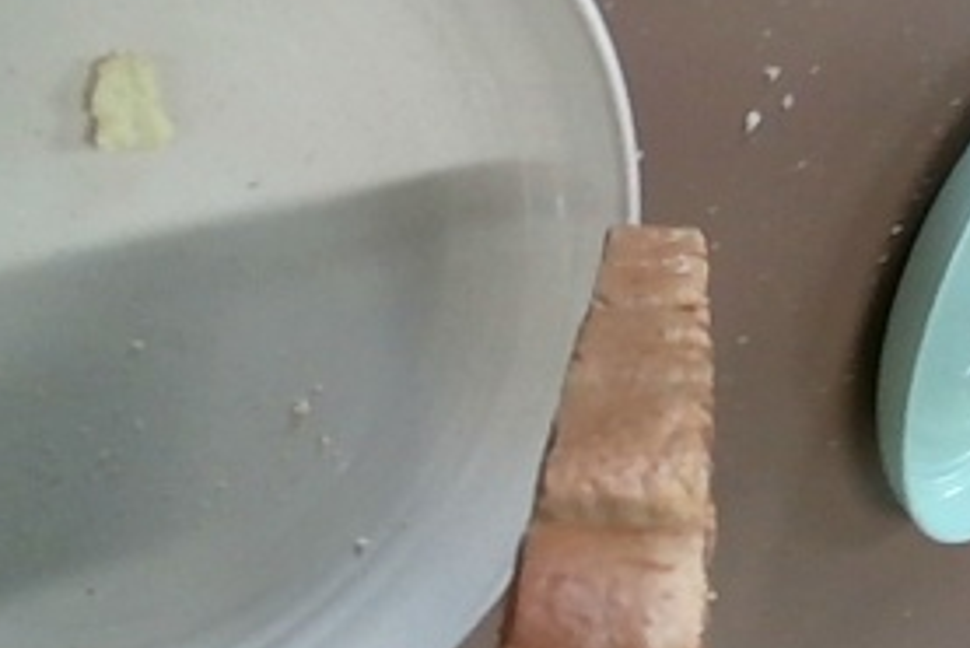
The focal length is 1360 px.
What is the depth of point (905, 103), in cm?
40.2
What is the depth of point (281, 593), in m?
0.285
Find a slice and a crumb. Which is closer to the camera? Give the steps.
Slice: pixel (607, 579), depth ≈ 11.7 cm
Crumb: pixel (131, 103), depth ≈ 21.4 cm
Comparison: 11.7 < 21.4
Answer: slice
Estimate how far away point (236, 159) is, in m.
0.234
